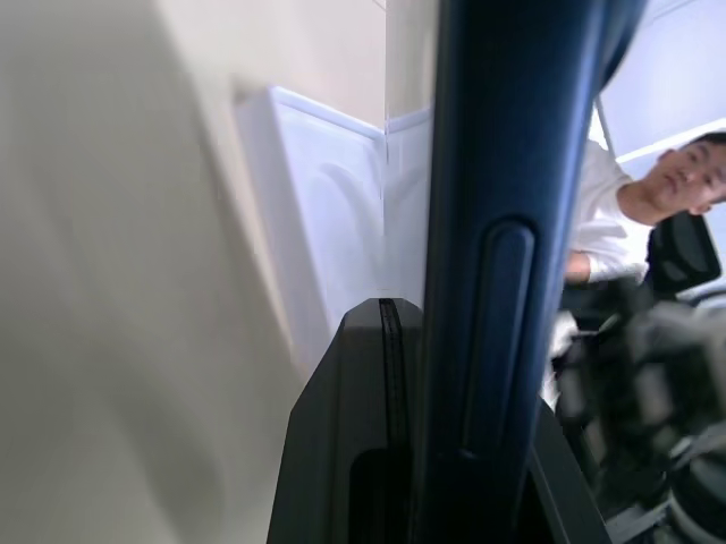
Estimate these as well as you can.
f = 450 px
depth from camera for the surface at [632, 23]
4.6cm.
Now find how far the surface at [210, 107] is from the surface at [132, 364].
9.5cm.
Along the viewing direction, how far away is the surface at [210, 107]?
15.7cm.
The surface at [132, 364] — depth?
11.0cm.
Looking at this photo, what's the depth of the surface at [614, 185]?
103.8cm.
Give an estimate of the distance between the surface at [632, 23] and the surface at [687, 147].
118.9cm.
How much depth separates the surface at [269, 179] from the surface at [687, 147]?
80.7cm.
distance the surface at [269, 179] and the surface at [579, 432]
15.6cm.
